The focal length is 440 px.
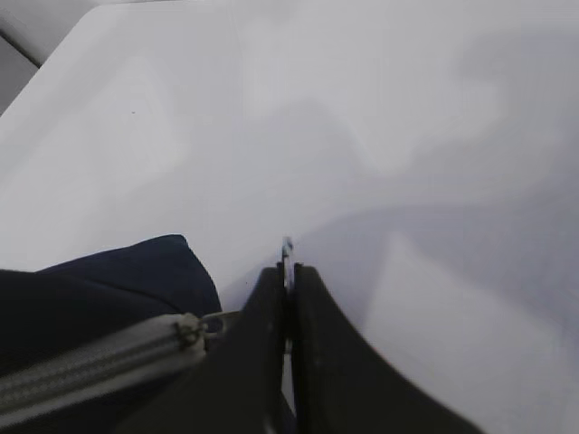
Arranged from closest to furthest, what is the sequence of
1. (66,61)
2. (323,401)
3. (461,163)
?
1. (323,401)
2. (461,163)
3. (66,61)

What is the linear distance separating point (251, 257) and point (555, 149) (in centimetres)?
19.7

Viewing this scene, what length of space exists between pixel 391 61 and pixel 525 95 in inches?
3.99

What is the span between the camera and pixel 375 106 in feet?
1.068

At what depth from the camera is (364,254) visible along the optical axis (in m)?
0.272

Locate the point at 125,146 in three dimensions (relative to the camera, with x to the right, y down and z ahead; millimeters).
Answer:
(-162, -52, 435)

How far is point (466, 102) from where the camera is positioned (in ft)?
0.961

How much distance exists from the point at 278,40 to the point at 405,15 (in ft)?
0.390

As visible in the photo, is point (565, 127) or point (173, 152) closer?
point (565, 127)

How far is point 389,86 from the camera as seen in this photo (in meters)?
0.329

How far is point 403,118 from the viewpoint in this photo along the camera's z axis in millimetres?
309

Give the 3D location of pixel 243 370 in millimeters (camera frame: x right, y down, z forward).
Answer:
(-8, 27, 72)

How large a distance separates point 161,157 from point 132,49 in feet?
0.648

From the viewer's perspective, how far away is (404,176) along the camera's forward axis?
0.286 metres

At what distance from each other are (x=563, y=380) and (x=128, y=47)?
1.737 feet

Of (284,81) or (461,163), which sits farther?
(284,81)

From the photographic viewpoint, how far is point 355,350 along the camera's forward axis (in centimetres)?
7.8

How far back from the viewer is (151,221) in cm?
36.7

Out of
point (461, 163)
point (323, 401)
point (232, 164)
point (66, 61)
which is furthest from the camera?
point (66, 61)

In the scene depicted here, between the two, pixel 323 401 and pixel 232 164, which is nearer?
pixel 323 401

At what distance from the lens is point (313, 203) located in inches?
12.10

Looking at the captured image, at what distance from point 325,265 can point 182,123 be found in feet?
0.710

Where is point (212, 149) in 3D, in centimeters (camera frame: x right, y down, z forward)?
(-6.8, -4.4, 38.2)
